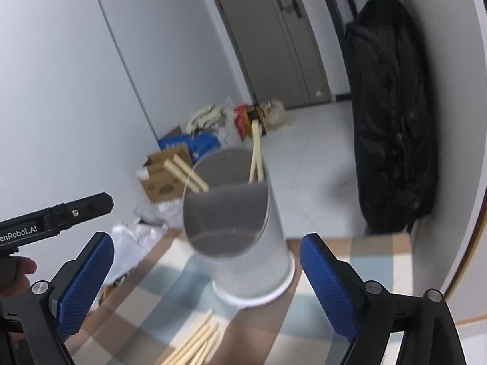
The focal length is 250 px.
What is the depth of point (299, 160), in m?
1.398
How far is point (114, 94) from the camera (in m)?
1.212
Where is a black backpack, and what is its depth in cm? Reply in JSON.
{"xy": [386, 62], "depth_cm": 25.4}
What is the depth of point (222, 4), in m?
2.089
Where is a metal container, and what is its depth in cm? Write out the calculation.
Position in the image: (231, 223)
Edge pixels: (190, 243), (279, 214)
Apparent span = √((279 − 190)² + (243 − 214)²) = 94 px
Actual span ≈ 10.0 cm
Depth = focal length × actual span ÷ apparent span = 250 × 10.0 ÷ 94 = 26.6 cm
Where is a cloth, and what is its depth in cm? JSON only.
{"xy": [277, 354], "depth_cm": 19.6}
